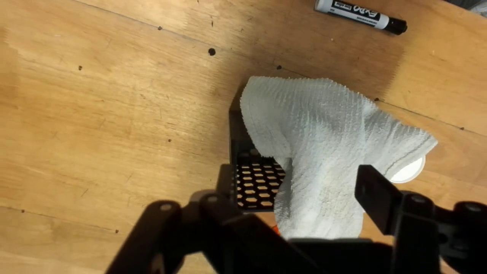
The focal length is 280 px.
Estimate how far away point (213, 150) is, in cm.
39.9
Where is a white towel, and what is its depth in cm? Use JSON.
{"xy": [318, 128], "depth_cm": 23.5}
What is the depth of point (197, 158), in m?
0.40
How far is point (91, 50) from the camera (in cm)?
35.0
